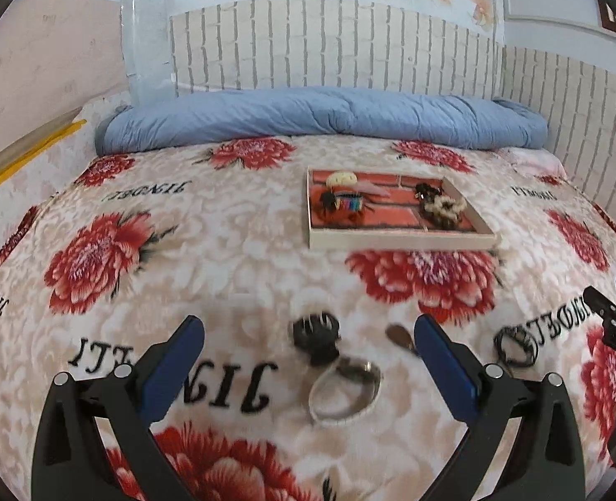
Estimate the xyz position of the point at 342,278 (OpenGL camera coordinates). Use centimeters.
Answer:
(4.6, -3.7, -33.5)

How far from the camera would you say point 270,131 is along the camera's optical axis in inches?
30.93

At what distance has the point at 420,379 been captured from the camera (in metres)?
0.224

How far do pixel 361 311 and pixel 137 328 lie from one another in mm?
277

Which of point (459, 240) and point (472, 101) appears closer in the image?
point (459, 240)

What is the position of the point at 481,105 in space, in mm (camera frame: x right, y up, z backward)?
(757, 628, -792)

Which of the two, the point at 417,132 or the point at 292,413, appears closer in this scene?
the point at 292,413

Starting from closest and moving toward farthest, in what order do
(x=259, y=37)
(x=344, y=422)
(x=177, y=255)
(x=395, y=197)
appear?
(x=344, y=422), (x=177, y=255), (x=395, y=197), (x=259, y=37)

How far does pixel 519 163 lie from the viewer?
727 mm

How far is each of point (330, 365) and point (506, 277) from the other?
1.095 ft

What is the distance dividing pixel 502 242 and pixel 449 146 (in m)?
0.602

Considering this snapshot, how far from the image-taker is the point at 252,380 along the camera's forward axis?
225 mm

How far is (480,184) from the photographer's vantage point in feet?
1.881

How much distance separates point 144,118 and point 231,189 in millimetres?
617

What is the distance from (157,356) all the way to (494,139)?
1.180 meters

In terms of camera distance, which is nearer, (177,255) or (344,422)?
(344,422)

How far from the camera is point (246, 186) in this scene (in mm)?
524

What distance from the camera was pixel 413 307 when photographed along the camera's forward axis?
298mm

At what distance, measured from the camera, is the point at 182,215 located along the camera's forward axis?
1.447 feet

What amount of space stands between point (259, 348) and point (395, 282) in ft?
0.637

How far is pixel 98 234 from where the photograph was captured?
39.5 cm

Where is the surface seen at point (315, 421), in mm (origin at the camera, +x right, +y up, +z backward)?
(6, -155, -197)

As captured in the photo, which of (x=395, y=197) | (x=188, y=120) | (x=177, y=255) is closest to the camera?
(x=177, y=255)
